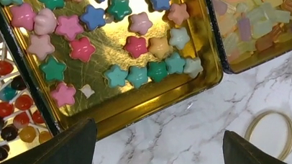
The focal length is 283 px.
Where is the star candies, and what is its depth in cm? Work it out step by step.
Pixel: (102, 19)
Endpoints: (86, 7), (101, 26)
Apparent size = √((101 - 86)² + (26 - 7)²) = 24 px
Physical size ≈ 2.2 cm
Depth = focal length × physical size / apparent size = 283 × 2.2 / 24 = 25.9 cm
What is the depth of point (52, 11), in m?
0.255
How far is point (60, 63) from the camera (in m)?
0.264
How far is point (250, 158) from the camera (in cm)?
10.0
